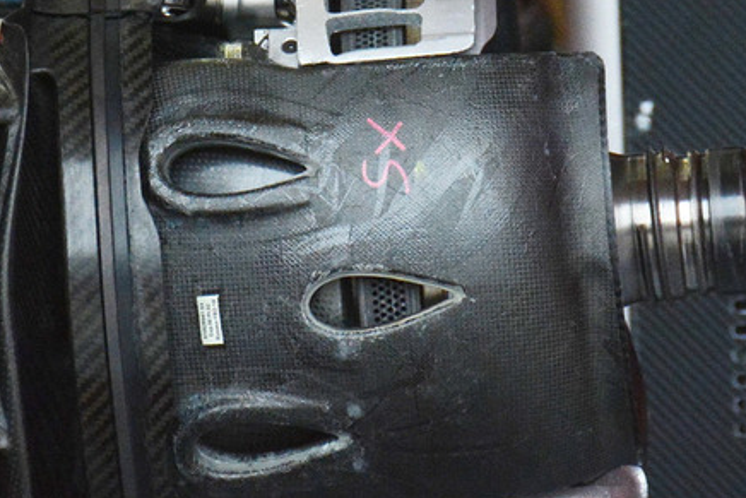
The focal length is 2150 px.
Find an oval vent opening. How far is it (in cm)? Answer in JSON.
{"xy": [377, 300], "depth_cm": 95.6}
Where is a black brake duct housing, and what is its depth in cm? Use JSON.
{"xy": [214, 284], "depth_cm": 94.8}
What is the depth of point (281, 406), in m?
0.954
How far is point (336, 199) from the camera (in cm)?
94.4
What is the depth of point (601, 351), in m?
0.972
